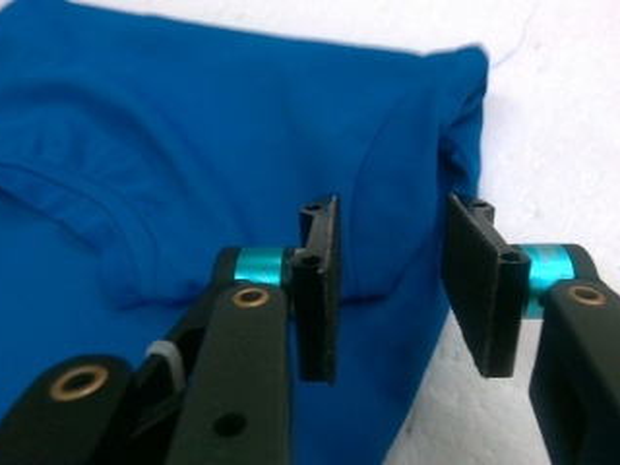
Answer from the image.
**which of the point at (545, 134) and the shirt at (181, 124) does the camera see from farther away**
the shirt at (181, 124)

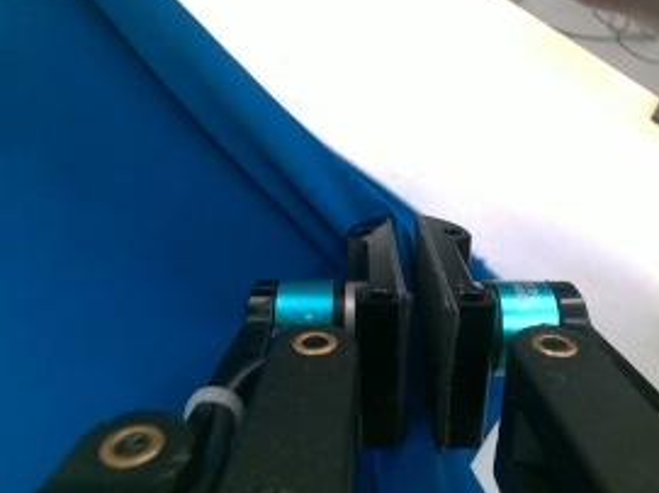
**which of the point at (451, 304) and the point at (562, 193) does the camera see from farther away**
the point at (562, 193)

